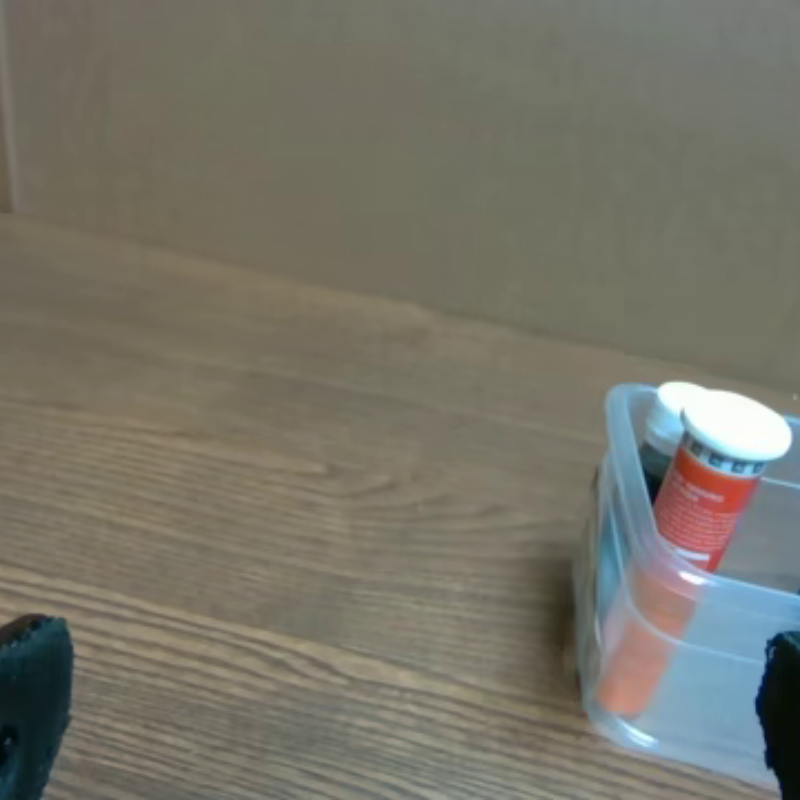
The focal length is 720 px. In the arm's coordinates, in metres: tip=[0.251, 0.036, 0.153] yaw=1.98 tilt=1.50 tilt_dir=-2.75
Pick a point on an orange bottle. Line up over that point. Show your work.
Orange bottle: pixel (705, 476)
Spot straight below the gripper: below the picture
Error right in the picture ~ 0.103 m
Error up in the picture ~ 0.122 m
Picture right, in the arm's axes = (cos(yaw), sin(yaw)) = (cos(1.98), sin(1.98)) = (-0.398, 0.917)
Picture up, in the arm's axes = (-sin(yaw), cos(yaw)) = (-0.917, -0.398)
Move = error right * picture right + error up * picture up = 0.103 * (-0.398, 0.917) + 0.122 * (-0.917, -0.398) = (-0.153, 0.046) m
New position = tip + move = (0.251, 0.036) + (-0.153, 0.046) = (0.098, 0.082) m
Distance to move = sqrt((-0.153)**2 + 0.046**2) = 0.160 m
Already lined up (within 0.02 m)? 0.160 >= 0.02, so no
